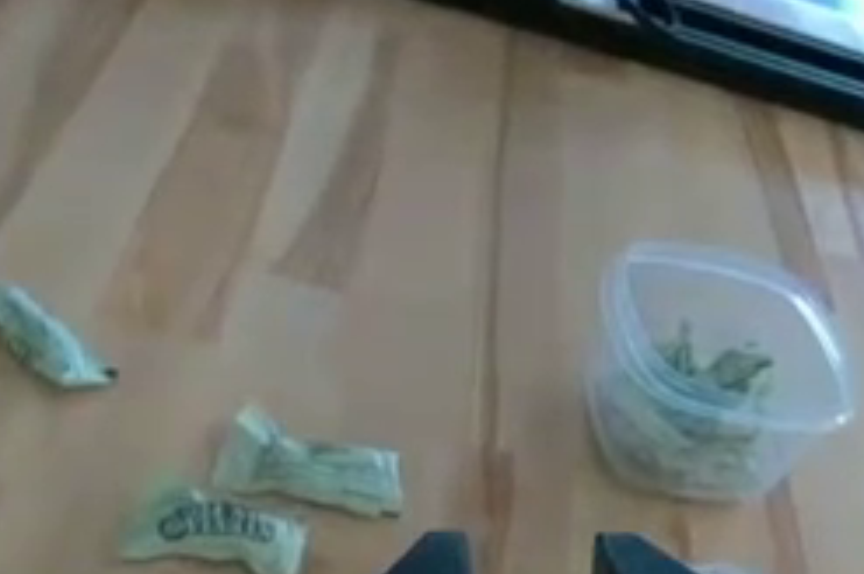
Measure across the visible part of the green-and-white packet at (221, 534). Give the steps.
Real span: about 5.1 cm
Opposite edges: (131, 518), (303, 549)
Span in pixels = sqrt((303 - 131)^2 + (549 - 518)^2) = 175 px
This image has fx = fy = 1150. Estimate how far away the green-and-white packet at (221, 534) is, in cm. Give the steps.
Depth = focal length * real span / span in pixels = 1150 * 5.1 / 175 = 33.5 cm
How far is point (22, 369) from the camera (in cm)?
36.7
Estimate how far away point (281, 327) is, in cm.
41.6
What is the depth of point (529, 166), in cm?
54.7
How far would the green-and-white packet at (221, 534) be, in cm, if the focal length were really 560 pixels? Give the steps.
Depth = focal length * real span / span in pixels = 560 * 5.1 / 175 = 16.3 cm
